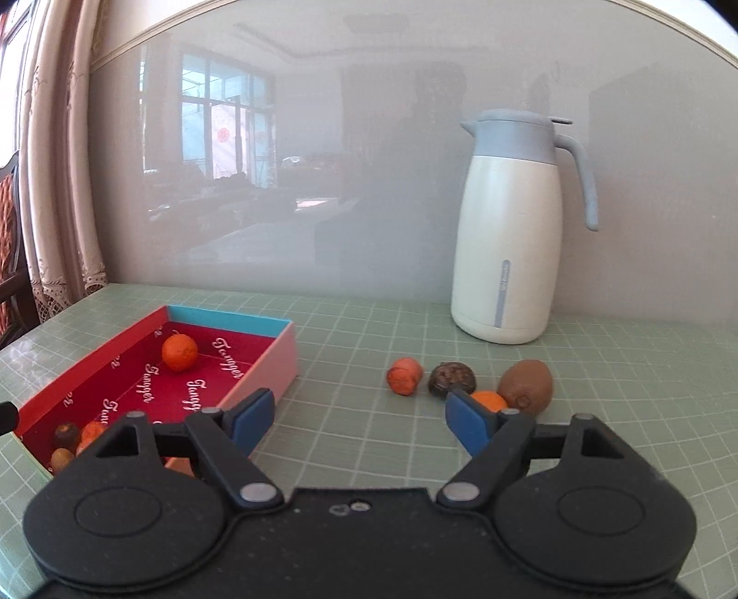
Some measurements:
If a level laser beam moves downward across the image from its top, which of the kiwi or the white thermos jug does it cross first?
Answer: The white thermos jug.
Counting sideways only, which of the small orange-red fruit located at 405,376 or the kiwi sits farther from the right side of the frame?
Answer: The small orange-red fruit.
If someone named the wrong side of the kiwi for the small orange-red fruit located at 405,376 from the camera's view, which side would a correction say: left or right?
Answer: Left.
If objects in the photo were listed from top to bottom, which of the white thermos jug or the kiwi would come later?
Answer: The kiwi.
